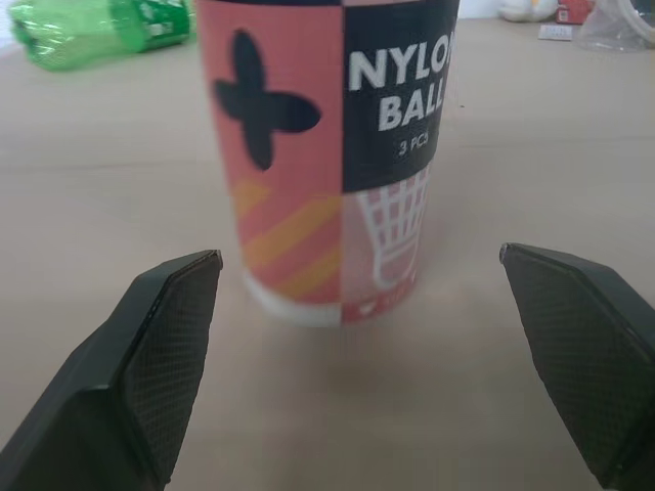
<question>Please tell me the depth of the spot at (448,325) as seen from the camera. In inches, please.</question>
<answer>5.4 in.</answer>
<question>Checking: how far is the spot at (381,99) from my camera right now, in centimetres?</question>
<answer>9.4 cm.</answer>
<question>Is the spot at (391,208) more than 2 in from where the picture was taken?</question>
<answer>Yes.</answer>
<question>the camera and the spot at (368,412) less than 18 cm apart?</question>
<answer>Yes.</answer>
